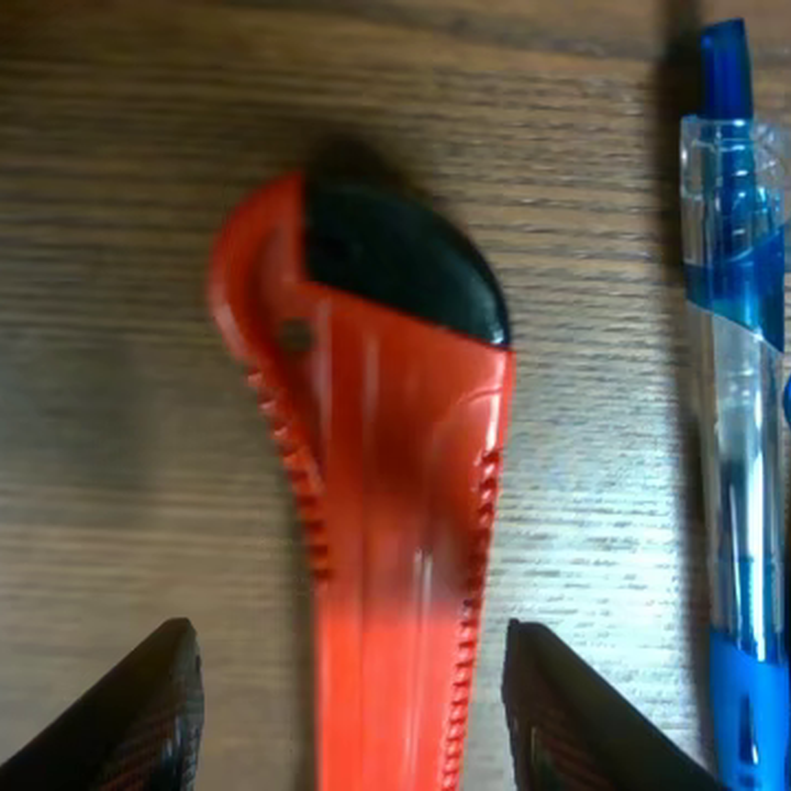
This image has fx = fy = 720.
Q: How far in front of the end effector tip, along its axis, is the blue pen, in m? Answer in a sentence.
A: Moving straight along its axis, the tool tip reaches the level of the blue pen after 0.018 m.
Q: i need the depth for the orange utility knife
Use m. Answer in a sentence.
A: The estimated depth of the orange utility knife from the camera is 0.085 m.
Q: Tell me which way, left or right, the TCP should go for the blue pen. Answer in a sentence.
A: From the hand's current position, the blue pen is to the right.
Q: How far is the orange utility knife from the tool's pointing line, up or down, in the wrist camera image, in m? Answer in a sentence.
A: Looking through the wrist camera, the vertical separation between the gripper's forward line and the orange utility knife is 0.046 m up.
